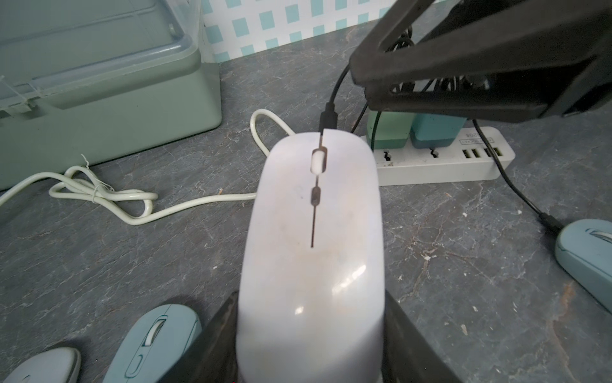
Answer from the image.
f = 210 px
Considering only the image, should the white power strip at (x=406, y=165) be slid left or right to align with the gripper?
left
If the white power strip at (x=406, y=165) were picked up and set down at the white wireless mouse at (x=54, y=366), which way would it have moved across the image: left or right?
left
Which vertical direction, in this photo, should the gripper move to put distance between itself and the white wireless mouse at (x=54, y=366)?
up
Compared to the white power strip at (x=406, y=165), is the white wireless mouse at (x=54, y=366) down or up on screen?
down
